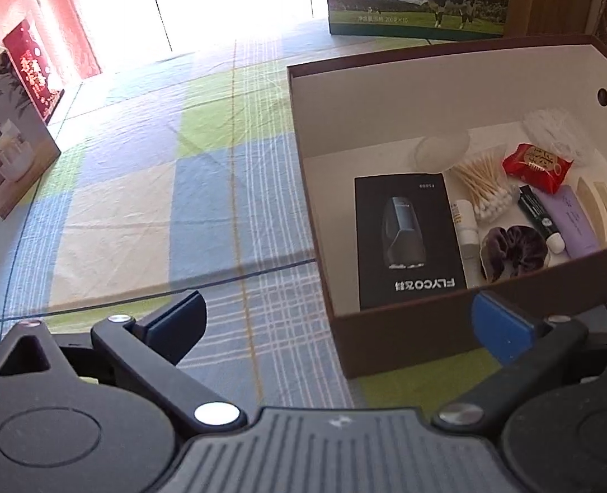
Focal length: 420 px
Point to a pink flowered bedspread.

no pink flowered bedspread in this image

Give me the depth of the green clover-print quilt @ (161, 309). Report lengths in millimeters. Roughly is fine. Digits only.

no green clover-print quilt visible

Tell me the distance from the viewpoint to the spot at (313, 12). Report lengths in millimeters. Roughly is fine. Digits only.

1470

Tell me which of the spot at (119, 287) and the black FLYCO shaver box @ (406, 240) is more distant from the lens.

spot at (119, 287)

What distance is the spot at (118, 54) from the camera at in millimeters? Roughly is fine. Digits only.

1321

